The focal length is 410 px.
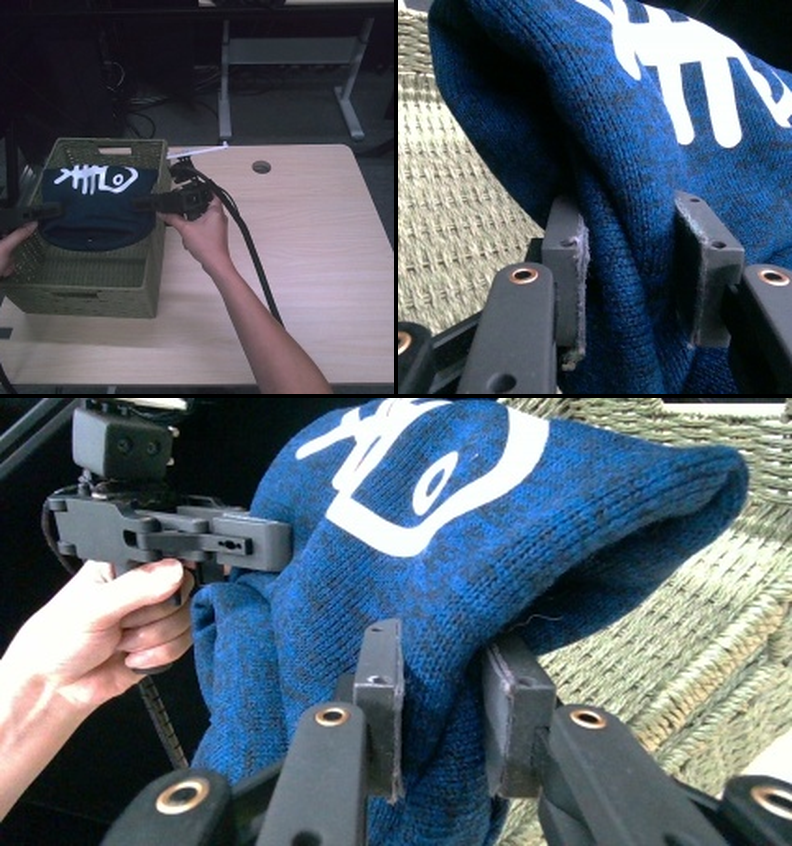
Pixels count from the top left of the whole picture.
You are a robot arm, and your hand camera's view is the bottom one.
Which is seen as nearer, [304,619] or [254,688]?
[304,619]

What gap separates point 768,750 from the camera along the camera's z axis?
0.208m

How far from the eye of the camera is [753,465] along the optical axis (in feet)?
0.908

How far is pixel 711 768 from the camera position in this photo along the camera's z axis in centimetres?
18.3

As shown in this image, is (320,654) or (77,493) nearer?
(320,654)

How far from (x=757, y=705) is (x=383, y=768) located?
0.615ft

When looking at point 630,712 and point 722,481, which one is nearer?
point 722,481

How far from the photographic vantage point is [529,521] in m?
0.077

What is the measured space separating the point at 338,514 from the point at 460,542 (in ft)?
0.224

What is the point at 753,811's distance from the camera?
0.051 m

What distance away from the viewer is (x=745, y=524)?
0.284m

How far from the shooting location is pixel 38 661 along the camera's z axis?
231 millimetres

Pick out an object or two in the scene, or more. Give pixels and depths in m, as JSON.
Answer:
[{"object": "knit", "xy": [447, 566], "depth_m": 0.086}]

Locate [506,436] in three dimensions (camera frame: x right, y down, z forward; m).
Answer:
(0.026, -0.043, 0.094)

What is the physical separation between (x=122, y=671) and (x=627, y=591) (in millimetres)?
283

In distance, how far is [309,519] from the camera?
0.630 feet

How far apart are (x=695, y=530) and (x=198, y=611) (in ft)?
0.654

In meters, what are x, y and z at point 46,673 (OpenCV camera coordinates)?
(-0.204, 0.030, 0.236)
